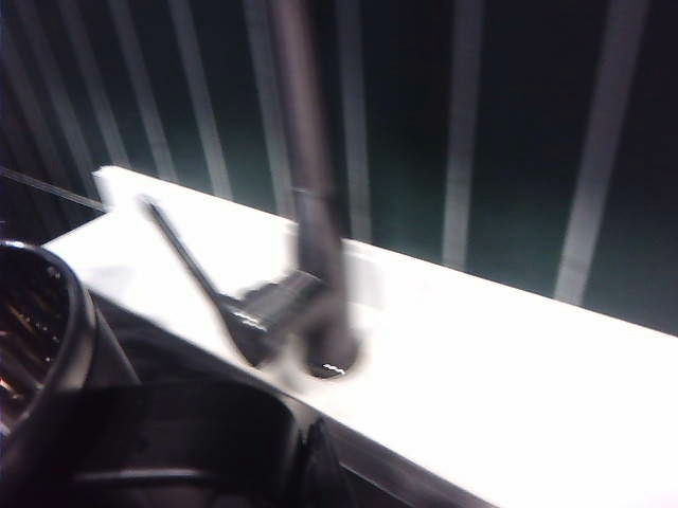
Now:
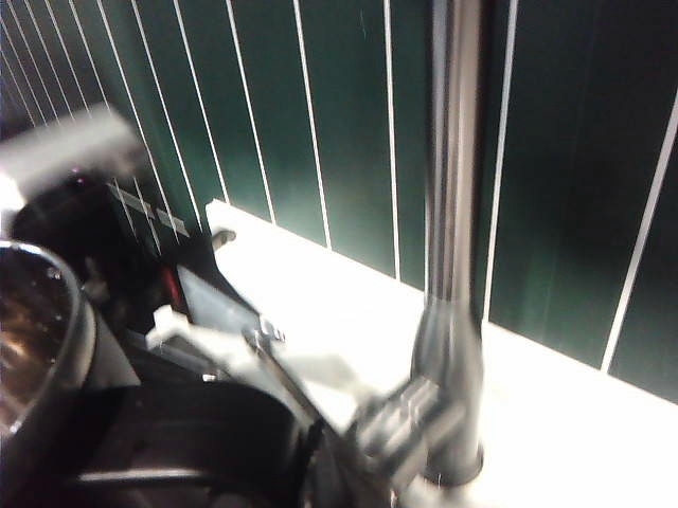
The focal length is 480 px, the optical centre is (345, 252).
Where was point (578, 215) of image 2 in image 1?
[420, 126]
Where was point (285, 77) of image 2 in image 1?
[171, 26]
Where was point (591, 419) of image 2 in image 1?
[448, 309]
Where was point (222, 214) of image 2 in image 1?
[119, 175]
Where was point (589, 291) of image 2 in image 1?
[435, 194]
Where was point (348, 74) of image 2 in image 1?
[227, 17]
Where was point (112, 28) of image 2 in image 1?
out of view
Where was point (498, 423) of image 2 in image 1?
[376, 328]
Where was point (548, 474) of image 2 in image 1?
[415, 359]
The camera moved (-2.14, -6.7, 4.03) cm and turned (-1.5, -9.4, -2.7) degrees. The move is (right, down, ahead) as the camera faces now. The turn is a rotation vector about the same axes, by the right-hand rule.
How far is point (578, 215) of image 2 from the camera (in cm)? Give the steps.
In image 1: (420, 126)
Lens distortion: small
With the camera's turn undone = (420, 126) rotated by (1.5, 9.4, 2.7) degrees = (511, 113)
Shift in y = 113 - 215 = -102 px
Pixels from centre = 113 - 252 = -139 px
Depth = (focal length × move down - pixels from centre × move ahead) / shift = (480 × (-6.7) - (-139) × 4.03) / (-102) = (-3216 - (-560.17)) / (-102) = -2655.83 / (-102) = 26.0 cm
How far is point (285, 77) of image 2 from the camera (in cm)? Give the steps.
In image 1: (171, 26)
Lens distortion: small
With the camera's turn undone = (171, 26) rotated by (1.5, 9.4, 2.7) degrees = (265, 15)
Shift in y = 15 - 77 = -62 px
Pixels from centre = 15 - 252 = -237 px
Depth = (focal length × move down - pixels from centre × move ahead) / shift = (480 × (-6.7) - (-237) × 4.03) / (-62) = (-3216 - (-955.11)) / (-62) = -2260.89 / (-62) = 36.5 cm
